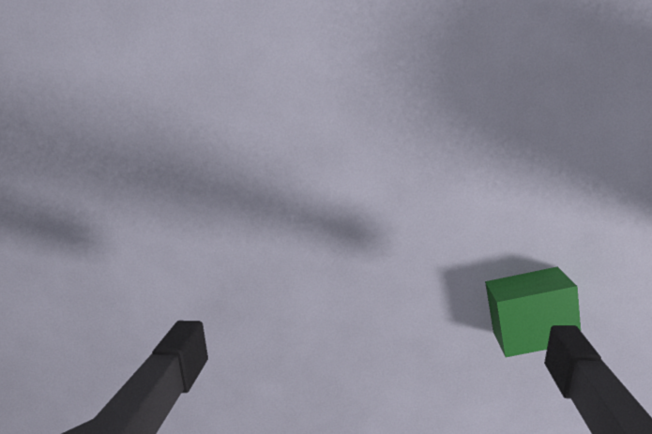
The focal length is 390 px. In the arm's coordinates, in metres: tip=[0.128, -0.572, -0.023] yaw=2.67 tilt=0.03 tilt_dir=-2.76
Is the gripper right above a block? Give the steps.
Block: at (531, 308)
Where the gripper would land: (374, 272)
Offset right in the image ≈ 0.061 m
Offset up in the image ≈ -0.008 m
Image right, in the arm's axes = (cos(yaw), sin(yaw)) = (cos(2.67), sin(2.67)) = (-0.891, 0.454)
Image up, in the arm's axes = (-sin(yaw), cos(yaw)) = (-0.454, -0.891)
Move = offset right × image right + offset up × image up = 0.061 × (-0.891, 0.454) + (-0.008) × (-0.454, -0.891) = (-0.051, 0.035) m
New position = tip + move = (0.128, -0.572) + (-0.051, 0.035) = (0.077, -0.537) m
Length of the move = √((-0.051)² + 0.035²) = 0.062 m
Lined up (within 0.02 m)? 0.062 ≥ 0.02, so no
